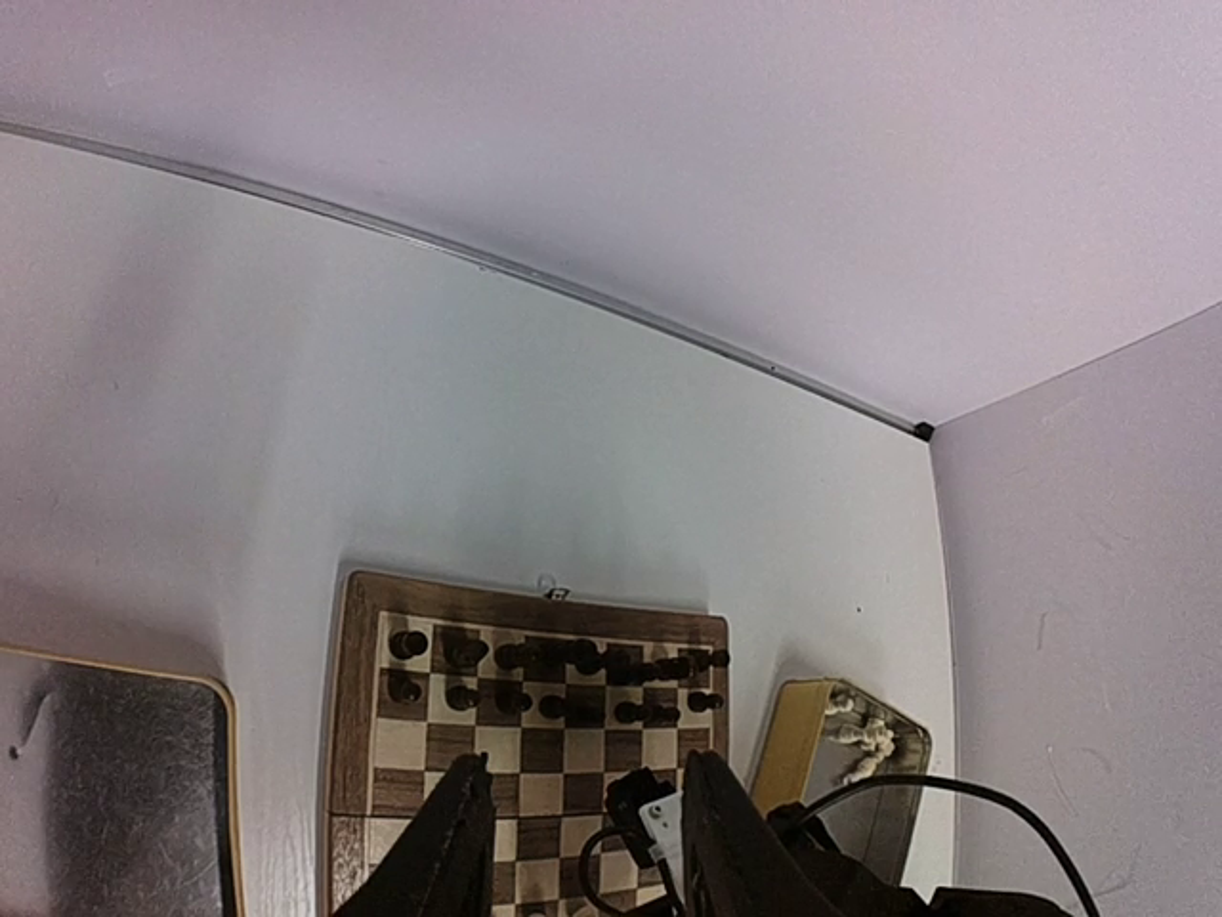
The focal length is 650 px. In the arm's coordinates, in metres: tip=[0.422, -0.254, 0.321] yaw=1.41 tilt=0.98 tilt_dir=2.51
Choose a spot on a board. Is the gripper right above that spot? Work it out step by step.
Board: at (392, 749)
Where the gripper would land: (296, 709)
Error right in the picture ≈ 0.054 m
Error up in the picture ≈ -0.018 m
Picture right, in the arm's axes = (cos(yaw), sin(yaw)) = (cos(1.41), sin(1.41)) = (0.160, 0.987)
Picture up, in the arm's axes = (-sin(yaw), cos(yaw)) = (-0.987, 0.160)
Move = error right × picture right + error up × picture up = 0.054 × (0.160, 0.987) + (-0.018) × (-0.987, 0.160) = (0.026, 0.050) m
New position = tip + move = (0.422, -0.254) + (0.026, 0.050) = (0.448, -0.204) m
Length of the move = √(0.026² + 0.050²) = 0.056 m
Lined up (within 0.02 m)? 0.056 ≥ 0.02, so no
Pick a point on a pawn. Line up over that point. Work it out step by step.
Pawn: at (701, 702)
Where the gripper would land: (296, 709)
Error right in the picture ≈ 0.272 m
Error up in the picture ≈ 0.014 m
Picture right, in the arm's axes = (cos(yaw), sin(yaw)) = (cos(1.41), sin(1.41)) = (0.160, 0.987)
Picture up, in the arm's axes = (-sin(yaw), cos(yaw)) = (-0.987, 0.160)
Move = error right × picture right + error up × picture up = 0.272 × (0.160, 0.987) + 0.014 × (-0.987, 0.160) = (0.030, 0.271) m
New position = tip + move = (0.422, -0.254) + (0.030, 0.271) = (0.452, 0.017) m
Length of the move = √(0.030² + 0.271²) = 0.273 m
Lined up already (within 0.02 m)? 0.273 ≥ 0.02, so no
